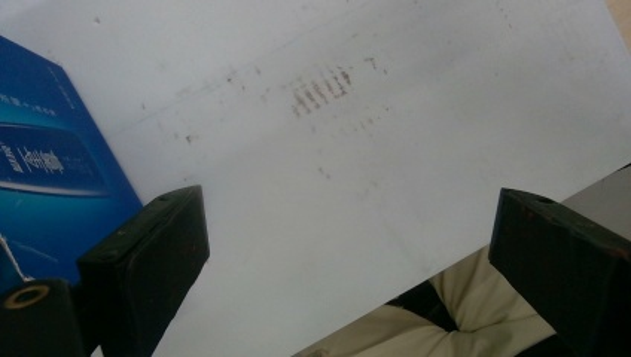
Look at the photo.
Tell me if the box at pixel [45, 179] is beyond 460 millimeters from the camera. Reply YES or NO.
NO

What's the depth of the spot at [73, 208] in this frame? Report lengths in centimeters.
23.3 centimeters from the camera.

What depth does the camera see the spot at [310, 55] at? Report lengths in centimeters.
About 34.9 centimeters from the camera.

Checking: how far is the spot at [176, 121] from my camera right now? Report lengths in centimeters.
It's 33.9 centimeters away.

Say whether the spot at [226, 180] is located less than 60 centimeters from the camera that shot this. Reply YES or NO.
YES

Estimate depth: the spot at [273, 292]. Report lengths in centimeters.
The camera is 34.3 centimeters from the spot at [273, 292].

